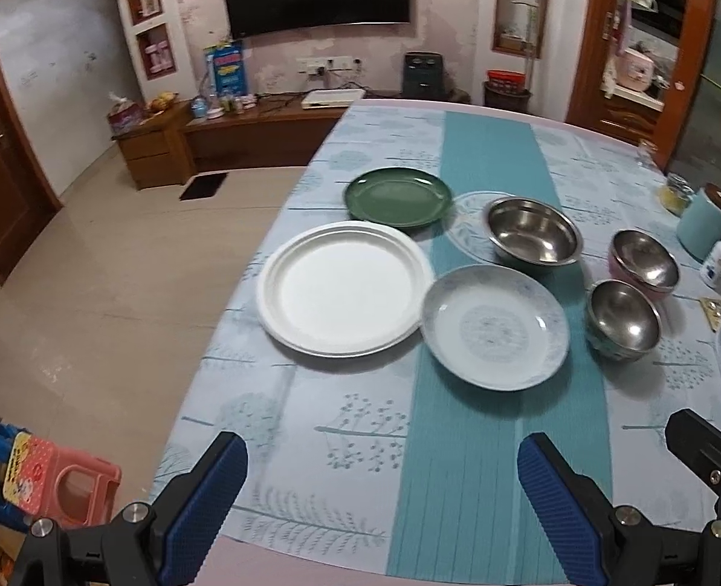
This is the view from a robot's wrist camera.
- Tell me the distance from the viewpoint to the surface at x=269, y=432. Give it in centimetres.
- 36.0 centimetres
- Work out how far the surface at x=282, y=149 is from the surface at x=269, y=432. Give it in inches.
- 81.5 inches
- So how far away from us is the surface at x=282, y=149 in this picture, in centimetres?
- 212.1 centimetres
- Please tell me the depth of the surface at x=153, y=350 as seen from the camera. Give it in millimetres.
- 1377 millimetres
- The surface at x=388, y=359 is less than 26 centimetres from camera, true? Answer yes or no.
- no
